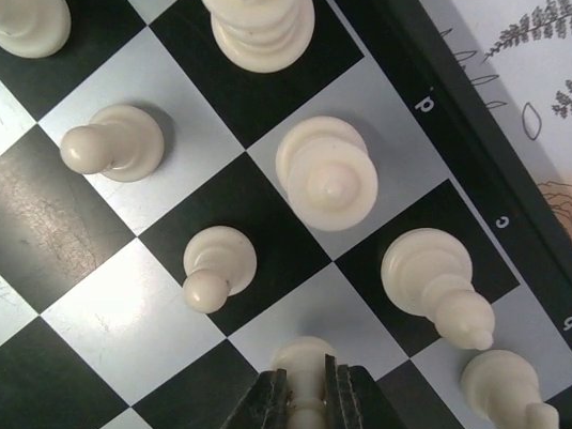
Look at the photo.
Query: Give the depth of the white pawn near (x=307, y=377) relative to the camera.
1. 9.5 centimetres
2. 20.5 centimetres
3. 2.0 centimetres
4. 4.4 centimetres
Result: 1
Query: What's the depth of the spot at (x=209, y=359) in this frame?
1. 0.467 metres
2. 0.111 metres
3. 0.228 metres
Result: 2
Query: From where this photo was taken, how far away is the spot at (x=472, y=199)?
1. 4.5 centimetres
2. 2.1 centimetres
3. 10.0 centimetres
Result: 3
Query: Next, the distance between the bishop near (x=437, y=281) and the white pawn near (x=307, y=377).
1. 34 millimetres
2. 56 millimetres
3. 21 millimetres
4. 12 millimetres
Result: 1
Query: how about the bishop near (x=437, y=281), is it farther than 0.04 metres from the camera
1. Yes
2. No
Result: 1
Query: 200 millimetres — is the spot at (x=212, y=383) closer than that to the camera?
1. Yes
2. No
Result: 1
